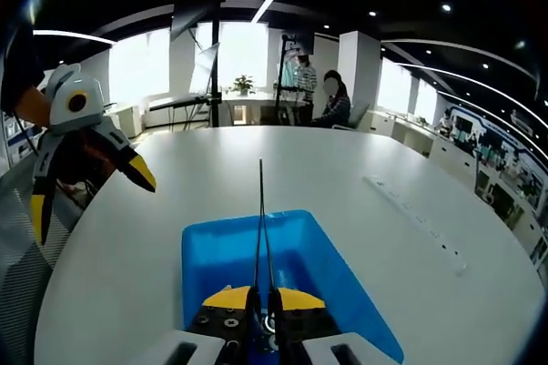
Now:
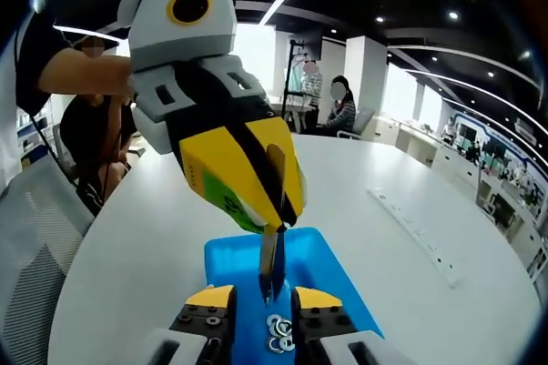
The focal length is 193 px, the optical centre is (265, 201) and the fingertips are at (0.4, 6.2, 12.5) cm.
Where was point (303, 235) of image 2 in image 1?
[294, 218]
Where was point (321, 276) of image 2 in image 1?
[316, 263]
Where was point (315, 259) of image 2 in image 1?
[309, 245]
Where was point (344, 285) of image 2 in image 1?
[342, 272]
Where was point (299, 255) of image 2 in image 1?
[291, 240]
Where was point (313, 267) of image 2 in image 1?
[307, 253]
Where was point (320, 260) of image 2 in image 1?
[315, 246]
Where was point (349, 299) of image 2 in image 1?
[347, 288]
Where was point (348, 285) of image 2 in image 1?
[346, 272]
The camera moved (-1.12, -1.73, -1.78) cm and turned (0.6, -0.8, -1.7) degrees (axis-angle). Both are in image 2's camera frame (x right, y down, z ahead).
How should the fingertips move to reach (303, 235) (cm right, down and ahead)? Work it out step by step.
In image 1: (294, 218)
Lens distortion: small
Corrected for the turn = (294, 218) rotated by (-0.6, 0.8, 1.7) degrees = (296, 221)
Disparity in y = 221 - 235 = -14 px
Pixels from centre = 221 - 201 = 20 px
Depth = (focal length * move down - pixels from centre * move ahead) / disparity = (193 * (-1.73) - 20 * (-1.78)) / (-14) = (-333.89 - (-35.6)) / (-14) = -298.29 / (-14) = 21.3 cm
Right of the camera = (x - centre x) * depth / focal length = (303 - 265) * 21.3 / 193 = 4.2 cm
Down from the camera = (y - centre y) * depth / focal length = (235 - 201) * 21.3 / 193 = 3.8 cm
From the fingertips = (right, down, depth) - fingertips = (4.2, 3.8, 21.3) - (0.4, 6.2, 12.5) = (3.8, -2.4, 8.8) cm
Would closing now pinch that exact spot? no
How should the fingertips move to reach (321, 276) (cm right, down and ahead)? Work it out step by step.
In image 1: (316, 263)
Lens distortion: small
Corrected for the turn = (316, 263) rotated by (-0.6, 0.8, 1.7) degrees = (317, 267)
Disparity in y = 267 - 276 = -9 px, too small to triangulate
Depth by eye: about 18.7 cm
Right of the camera: about 5.9 cm
Down from the camera: about 7.9 cm
From the fingertips = (right, down, depth) - fingertips = (5.9, 7.9, 18.7) - (0.4, 6.2, 12.5) = (5.5, 1.7, 6.2) cm
Would closing now pinch that exact spot? no
